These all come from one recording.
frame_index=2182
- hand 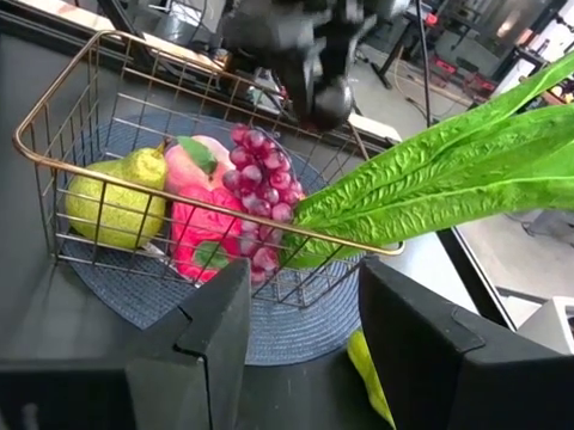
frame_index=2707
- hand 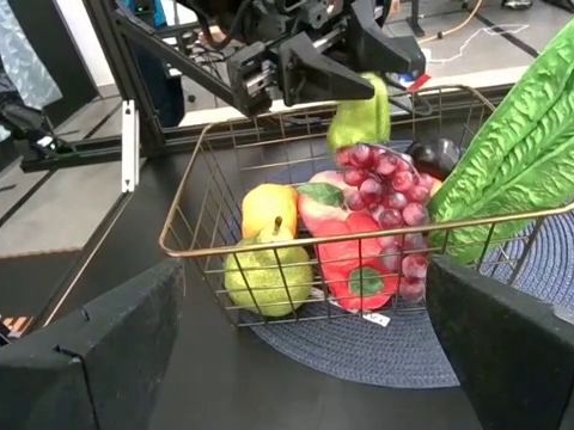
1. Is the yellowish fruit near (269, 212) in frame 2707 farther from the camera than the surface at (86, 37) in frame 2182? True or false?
False
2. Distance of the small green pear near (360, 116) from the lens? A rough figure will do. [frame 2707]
327 mm
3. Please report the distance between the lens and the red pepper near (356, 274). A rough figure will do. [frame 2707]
317 mm
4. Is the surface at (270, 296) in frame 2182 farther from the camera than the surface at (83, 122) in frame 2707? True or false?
False
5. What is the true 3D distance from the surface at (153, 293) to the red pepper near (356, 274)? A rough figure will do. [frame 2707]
252 mm
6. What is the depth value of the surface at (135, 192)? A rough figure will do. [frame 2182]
295 mm
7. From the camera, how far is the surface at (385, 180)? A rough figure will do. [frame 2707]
314 mm
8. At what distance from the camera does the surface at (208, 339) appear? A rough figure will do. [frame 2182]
63 mm
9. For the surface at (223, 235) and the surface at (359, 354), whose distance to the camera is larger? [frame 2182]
The surface at (359, 354)
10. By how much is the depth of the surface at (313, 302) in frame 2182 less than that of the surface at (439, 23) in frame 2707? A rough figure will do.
3340 mm
